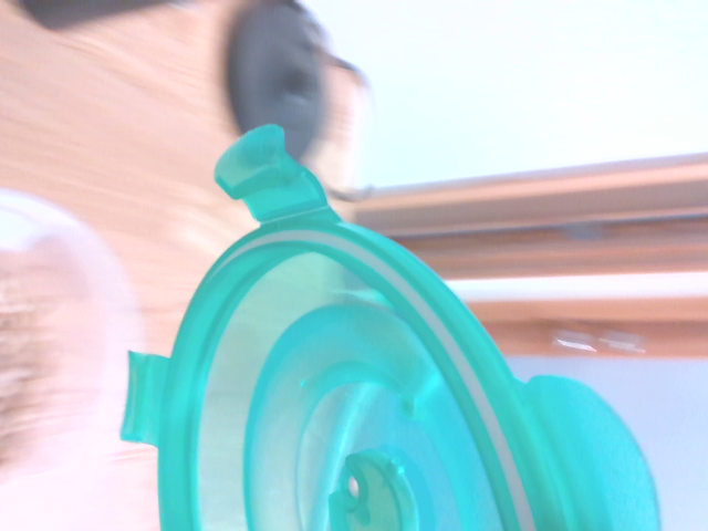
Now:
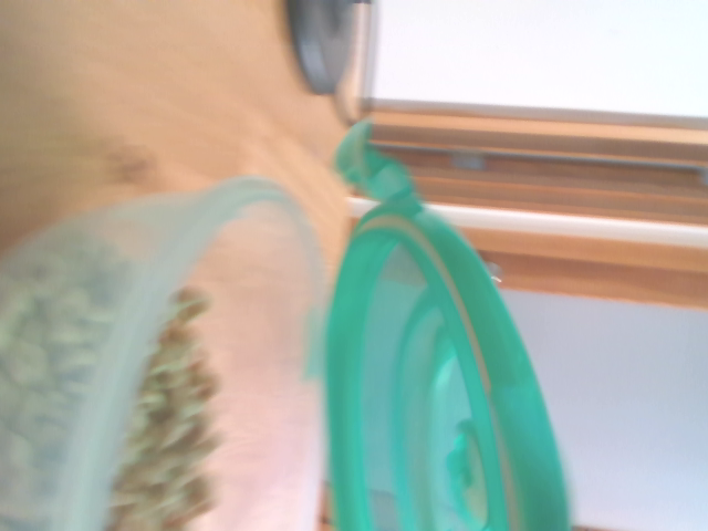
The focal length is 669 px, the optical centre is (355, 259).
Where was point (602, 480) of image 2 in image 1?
out of view
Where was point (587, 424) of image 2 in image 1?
out of view
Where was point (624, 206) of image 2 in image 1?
out of view
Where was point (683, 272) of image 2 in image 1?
out of view
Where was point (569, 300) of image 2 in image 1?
out of view
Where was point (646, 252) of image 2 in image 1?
out of view
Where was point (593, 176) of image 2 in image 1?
out of view
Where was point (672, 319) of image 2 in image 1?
out of view
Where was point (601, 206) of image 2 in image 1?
out of view
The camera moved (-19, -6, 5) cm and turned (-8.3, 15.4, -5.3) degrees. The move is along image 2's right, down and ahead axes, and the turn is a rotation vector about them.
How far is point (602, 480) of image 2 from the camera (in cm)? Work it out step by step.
Match in image 1: out of view, so can't triangulate
Depth by eye ≈ 185.1 cm
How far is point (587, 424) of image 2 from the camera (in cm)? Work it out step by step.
Match in image 1: out of view, so can't triangulate
Depth by eye ≈ 186.1 cm
